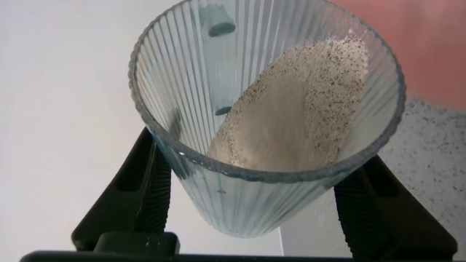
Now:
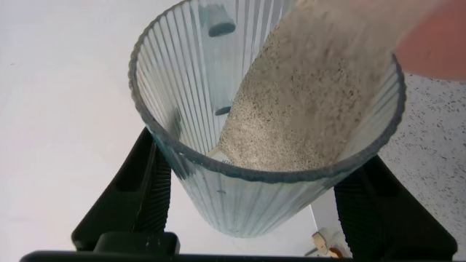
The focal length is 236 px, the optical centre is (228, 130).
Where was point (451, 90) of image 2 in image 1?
[447, 132]
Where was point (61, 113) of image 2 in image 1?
[28, 108]
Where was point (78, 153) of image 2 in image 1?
[38, 155]
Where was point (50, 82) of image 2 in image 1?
[23, 72]
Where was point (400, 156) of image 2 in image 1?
hidden
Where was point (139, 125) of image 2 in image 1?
[115, 134]
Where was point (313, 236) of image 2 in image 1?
out of view
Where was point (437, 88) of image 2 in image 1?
[433, 128]
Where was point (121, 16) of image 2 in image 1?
[119, 17]
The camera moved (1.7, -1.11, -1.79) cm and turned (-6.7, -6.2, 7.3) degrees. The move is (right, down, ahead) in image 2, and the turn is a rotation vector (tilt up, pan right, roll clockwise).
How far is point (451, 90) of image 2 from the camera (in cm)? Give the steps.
In image 1: (447, 132)
Lens distortion: small
With the camera's turn undone = (447, 132) rotated by (6.7, 6.2, -7.3) degrees = (500, 69)
Shift in x = 500 - 451 = 49 px
Pixels from centre = 500 - 228 = 272 px
Depth = (focal length * move right - pixels from centre * move ahead) / shift = (236 * 1.7 - 272 * (-1.79)) / 49 = (401.2 - (-486.88)) / 49 = 888.08 / 49 = 18.1 cm
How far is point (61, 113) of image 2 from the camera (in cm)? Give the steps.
In image 1: (28, 108)
Lens distortion: small
With the camera's turn undone = (28, 108) rotated by (6.7, 6.2, -7.3) degrees = (64, 105)
Shift in y = 105 - 113 = -8 px, too small to triangulate
Depth by eye ≈ 39.7 cm
